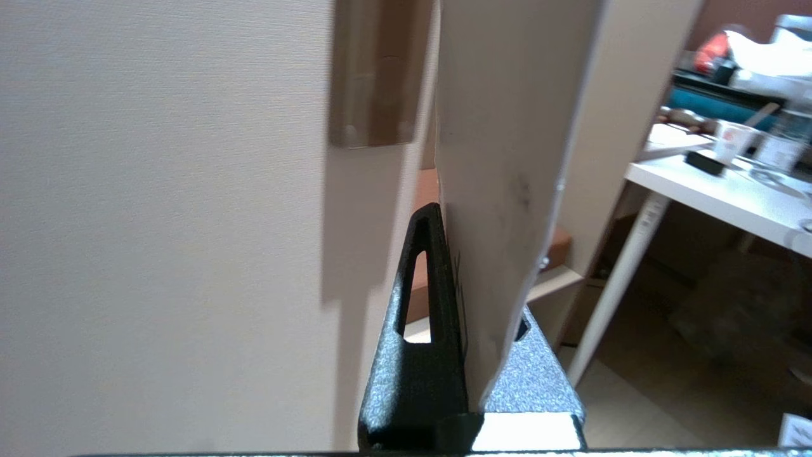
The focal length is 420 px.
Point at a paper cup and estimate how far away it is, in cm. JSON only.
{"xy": [734, 134], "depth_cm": 91.8}
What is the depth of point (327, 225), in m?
0.361
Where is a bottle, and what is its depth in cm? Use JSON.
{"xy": [785, 143], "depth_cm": 86.8}
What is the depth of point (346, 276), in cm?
40.5
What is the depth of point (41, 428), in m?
0.288
